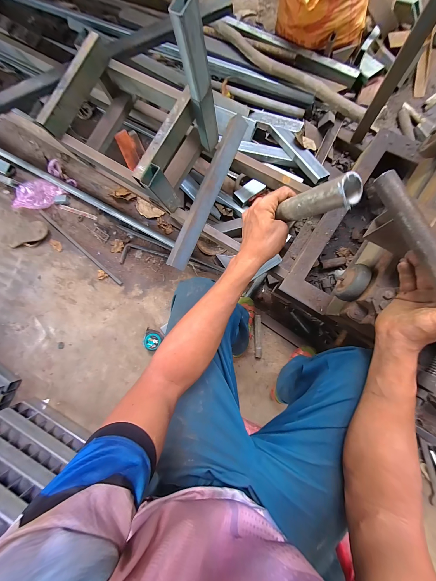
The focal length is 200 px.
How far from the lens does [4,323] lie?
40.95 inches

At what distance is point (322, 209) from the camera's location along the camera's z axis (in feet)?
0.80

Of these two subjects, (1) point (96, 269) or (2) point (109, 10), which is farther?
(2) point (109, 10)

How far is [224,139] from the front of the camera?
2.206 feet

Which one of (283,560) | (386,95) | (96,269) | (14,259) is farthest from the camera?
(14,259)

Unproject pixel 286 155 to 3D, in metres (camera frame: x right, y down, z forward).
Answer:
(0.281, -0.552, 0.817)

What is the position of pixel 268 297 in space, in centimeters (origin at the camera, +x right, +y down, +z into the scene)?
(21.1, 2.7, 83.0)

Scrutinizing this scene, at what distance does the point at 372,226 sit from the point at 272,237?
0.978 feet

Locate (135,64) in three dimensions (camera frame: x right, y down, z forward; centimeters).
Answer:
(-38.8, -106.5, 94.2)

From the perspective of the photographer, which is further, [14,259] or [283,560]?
[14,259]

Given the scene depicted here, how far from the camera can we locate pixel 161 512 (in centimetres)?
22.6

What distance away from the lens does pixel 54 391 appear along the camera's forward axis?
95.6 cm

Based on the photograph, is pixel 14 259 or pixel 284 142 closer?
pixel 284 142

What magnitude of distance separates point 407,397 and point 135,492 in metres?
0.35

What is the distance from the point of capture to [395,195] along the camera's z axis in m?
0.27

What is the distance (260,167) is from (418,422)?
1061 millimetres

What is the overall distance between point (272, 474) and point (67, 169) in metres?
1.45

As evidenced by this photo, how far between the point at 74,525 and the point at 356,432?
0.35m

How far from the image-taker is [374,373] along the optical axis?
300mm

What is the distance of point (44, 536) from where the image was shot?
0.507ft

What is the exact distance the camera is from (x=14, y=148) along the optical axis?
1118 mm

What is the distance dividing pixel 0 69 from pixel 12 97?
2.314ft

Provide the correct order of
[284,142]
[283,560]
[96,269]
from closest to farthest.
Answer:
1. [283,560]
2. [284,142]
3. [96,269]
